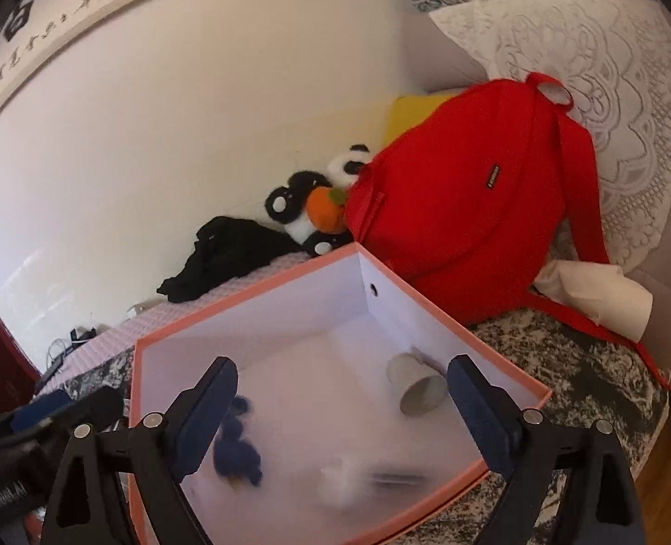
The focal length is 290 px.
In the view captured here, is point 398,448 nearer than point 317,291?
Yes

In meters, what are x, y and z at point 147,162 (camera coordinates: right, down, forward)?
(-0.479, -0.283, 0.568)

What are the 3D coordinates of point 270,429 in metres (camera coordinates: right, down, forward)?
(-0.084, 0.198, 0.315)

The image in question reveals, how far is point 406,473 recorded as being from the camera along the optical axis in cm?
23.3

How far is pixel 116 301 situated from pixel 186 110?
1.907ft

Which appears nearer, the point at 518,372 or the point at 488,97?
the point at 518,372

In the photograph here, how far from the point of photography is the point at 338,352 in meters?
0.40

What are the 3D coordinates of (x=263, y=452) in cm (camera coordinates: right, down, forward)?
(-8.9, 21.7, 28.6)

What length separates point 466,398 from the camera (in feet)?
0.28

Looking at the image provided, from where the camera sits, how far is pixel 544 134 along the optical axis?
308mm

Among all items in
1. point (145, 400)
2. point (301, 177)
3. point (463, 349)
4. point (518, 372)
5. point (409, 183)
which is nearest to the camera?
point (518, 372)

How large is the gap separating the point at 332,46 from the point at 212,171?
18.47 inches

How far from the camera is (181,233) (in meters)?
0.68

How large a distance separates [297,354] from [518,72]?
63.7 centimetres

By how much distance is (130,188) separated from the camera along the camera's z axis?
57.6cm

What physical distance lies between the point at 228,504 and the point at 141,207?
70.0 cm

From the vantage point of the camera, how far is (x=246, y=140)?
644 mm

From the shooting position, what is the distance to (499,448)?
0.200 ft

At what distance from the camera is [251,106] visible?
60.8 centimetres

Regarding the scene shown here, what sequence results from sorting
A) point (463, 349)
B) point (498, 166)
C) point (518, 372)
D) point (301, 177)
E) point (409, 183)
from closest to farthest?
1. point (518, 372)
2. point (463, 349)
3. point (498, 166)
4. point (409, 183)
5. point (301, 177)

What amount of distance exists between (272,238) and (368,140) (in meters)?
0.40

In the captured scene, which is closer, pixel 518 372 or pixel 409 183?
pixel 518 372

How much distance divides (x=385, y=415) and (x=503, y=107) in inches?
18.97
